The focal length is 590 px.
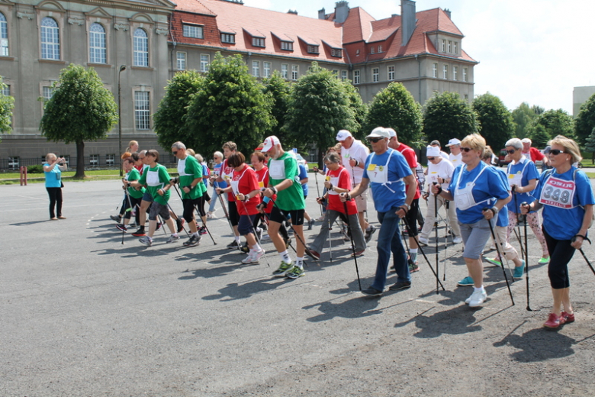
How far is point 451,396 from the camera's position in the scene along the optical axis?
163 inches

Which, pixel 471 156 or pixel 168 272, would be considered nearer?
pixel 471 156

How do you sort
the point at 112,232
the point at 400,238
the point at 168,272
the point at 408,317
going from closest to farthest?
the point at 408,317, the point at 400,238, the point at 168,272, the point at 112,232

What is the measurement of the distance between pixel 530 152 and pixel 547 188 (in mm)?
8508

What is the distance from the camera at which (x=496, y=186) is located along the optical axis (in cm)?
621

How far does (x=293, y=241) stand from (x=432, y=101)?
6145 cm

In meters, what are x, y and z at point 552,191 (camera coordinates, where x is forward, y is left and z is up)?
(5.68, -2.45, 0.07)

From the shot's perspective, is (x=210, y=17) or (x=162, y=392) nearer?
(x=162, y=392)

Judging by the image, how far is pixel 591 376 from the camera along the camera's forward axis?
4434 millimetres

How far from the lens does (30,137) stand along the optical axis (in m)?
51.9

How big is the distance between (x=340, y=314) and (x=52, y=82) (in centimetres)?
5335

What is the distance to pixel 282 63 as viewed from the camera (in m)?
73.2

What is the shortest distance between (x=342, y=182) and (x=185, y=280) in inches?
125

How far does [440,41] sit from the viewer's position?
78.8 m

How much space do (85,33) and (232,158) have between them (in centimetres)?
5070

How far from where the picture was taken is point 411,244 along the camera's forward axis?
824 cm

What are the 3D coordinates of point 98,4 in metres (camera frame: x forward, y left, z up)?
(54.19, 18.22, 17.73)

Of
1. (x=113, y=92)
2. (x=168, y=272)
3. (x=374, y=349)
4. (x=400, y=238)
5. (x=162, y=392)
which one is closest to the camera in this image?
(x=162, y=392)

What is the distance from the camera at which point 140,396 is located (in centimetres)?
415

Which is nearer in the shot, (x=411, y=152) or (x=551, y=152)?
(x=551, y=152)

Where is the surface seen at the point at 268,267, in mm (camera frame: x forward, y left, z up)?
(8828, 439, -1031)

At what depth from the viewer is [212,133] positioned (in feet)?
145

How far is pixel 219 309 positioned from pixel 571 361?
3.48 meters
